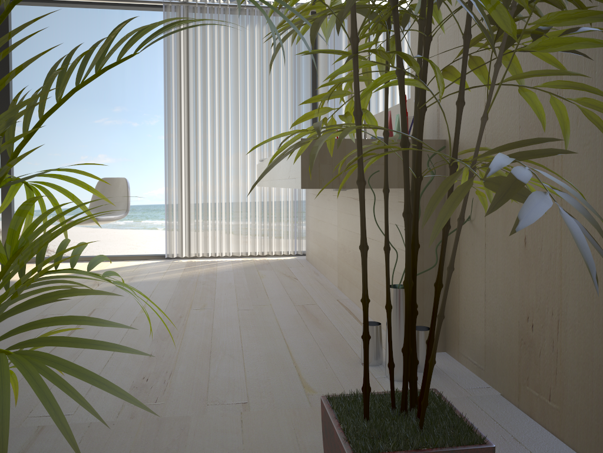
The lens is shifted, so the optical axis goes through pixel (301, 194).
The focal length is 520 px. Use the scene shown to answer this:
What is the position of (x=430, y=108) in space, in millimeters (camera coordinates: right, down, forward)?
(502, -337, 2025)

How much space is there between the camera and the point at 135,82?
14.1 m

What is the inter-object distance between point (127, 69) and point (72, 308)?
12.6 metres

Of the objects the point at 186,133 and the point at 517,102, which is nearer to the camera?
the point at 517,102

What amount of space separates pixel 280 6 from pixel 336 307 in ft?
6.24

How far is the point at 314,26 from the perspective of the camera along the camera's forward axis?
697 mm

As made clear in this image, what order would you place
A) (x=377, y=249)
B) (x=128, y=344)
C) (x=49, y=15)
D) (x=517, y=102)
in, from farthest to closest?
(x=49, y=15) > (x=377, y=249) > (x=128, y=344) > (x=517, y=102)

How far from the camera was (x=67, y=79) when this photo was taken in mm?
618

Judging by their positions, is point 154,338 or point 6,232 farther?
point 6,232

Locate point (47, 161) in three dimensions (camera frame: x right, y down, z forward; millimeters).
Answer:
(-6502, -852, 13369)

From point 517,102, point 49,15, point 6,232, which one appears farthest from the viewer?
point 49,15

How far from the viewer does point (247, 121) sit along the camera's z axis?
13.9 feet

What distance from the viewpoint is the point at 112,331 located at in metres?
2.20

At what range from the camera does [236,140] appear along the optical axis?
425 cm

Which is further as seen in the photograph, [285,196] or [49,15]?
[49,15]

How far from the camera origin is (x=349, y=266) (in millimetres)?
2791

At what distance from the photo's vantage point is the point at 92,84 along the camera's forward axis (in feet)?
45.1

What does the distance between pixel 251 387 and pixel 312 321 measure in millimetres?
781

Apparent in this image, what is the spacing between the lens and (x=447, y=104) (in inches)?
73.7

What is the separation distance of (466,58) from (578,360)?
2.81 ft

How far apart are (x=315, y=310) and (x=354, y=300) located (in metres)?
0.25

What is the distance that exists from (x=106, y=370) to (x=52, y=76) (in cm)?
141

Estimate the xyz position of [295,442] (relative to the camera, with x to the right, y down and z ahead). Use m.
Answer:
(-0.01, 0.59, 1.24)
